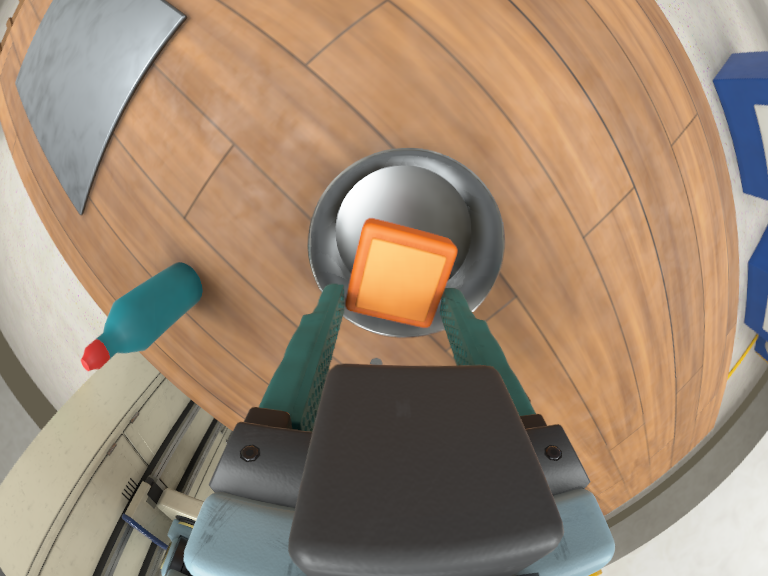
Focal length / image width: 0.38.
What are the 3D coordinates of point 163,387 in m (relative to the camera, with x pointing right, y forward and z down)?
(-0.545, 0.550, 0.246)

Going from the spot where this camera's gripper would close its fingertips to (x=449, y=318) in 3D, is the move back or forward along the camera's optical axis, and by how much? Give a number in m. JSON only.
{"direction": "back", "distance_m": 0.024}

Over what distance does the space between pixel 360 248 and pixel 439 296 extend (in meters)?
0.050

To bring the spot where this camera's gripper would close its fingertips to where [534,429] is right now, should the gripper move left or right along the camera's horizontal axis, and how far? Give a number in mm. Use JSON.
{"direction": "right", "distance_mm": 31}

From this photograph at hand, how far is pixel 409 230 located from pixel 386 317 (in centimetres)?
5.0

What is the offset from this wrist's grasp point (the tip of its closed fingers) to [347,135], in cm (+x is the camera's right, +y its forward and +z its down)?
(-4.3, 10.8, -16.6)

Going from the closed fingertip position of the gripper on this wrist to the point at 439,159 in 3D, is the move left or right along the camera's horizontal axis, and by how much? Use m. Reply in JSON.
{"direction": "right", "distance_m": 0.042}

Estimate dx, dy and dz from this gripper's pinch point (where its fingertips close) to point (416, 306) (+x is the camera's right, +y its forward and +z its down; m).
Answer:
(0.012, -0.011, 0.004)

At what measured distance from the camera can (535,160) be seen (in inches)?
11.04

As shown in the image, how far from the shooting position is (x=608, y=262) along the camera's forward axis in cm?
32.6

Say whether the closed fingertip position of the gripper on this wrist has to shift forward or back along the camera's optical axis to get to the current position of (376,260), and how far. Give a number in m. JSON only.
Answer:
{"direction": "back", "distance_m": 0.021}

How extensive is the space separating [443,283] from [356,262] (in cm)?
4.8

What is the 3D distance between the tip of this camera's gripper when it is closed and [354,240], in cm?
16.5

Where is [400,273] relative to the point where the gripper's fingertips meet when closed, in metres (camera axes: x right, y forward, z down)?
(0.003, -0.018, -0.014)

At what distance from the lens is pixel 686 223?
0.960 ft

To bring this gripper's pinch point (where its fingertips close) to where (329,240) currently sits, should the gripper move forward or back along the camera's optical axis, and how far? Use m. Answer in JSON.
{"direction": "forward", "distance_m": 0.130}

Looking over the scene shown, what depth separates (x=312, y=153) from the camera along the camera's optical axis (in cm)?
28.4

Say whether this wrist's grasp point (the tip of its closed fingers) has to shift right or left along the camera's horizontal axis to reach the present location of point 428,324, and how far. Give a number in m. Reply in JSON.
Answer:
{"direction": "right", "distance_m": 0.020}

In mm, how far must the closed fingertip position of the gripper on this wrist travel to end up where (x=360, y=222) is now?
164

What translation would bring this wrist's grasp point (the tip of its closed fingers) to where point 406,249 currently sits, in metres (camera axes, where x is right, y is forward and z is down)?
(0.006, -0.023, -0.026)
